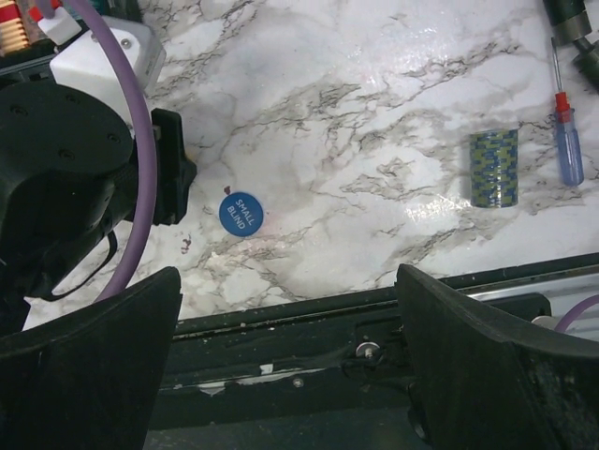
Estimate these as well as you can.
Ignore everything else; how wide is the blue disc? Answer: 0.049 m
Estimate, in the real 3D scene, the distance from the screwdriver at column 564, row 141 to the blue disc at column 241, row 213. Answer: 0.317 m
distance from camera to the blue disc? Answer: 0.397 m
